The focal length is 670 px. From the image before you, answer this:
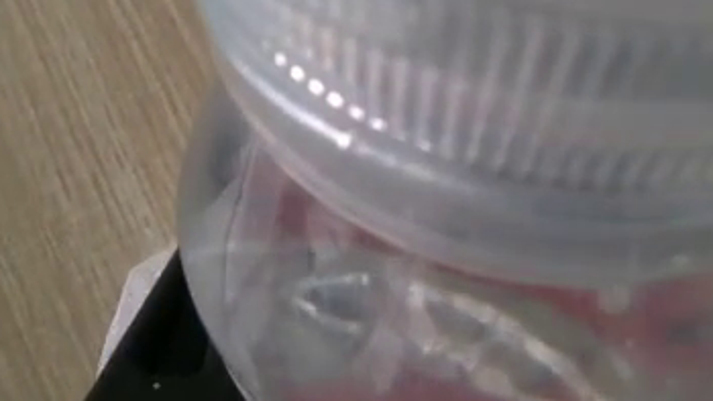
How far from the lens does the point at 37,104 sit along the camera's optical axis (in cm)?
20.0

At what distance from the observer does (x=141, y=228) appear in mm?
184

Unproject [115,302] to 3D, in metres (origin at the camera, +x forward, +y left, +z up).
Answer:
(0.176, 0.064, -0.027)

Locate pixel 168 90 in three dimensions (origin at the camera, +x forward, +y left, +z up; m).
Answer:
(0.203, 0.058, 0.033)

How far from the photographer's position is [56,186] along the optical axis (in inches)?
7.44

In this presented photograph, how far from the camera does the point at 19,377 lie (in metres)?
0.167

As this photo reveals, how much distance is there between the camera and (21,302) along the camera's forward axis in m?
0.175

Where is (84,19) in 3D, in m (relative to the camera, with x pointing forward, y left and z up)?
(0.213, 0.088, 0.058)

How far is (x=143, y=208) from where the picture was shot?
0.614ft

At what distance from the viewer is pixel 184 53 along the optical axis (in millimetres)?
209

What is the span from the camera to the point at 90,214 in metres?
0.186

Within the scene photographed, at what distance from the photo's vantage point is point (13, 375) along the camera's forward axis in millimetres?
167
